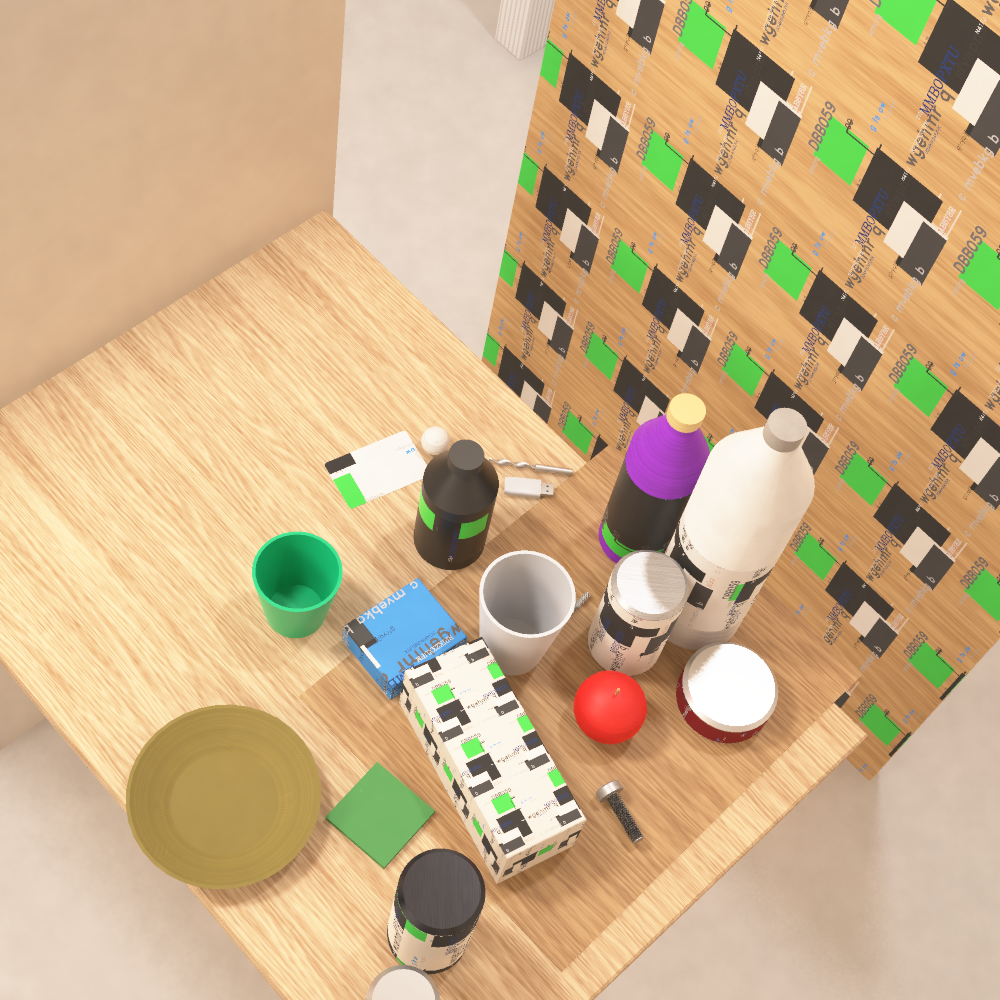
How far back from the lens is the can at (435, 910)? 1.23 m
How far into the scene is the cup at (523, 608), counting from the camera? 1.47 m
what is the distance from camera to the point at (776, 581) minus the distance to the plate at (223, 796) 0.72 m
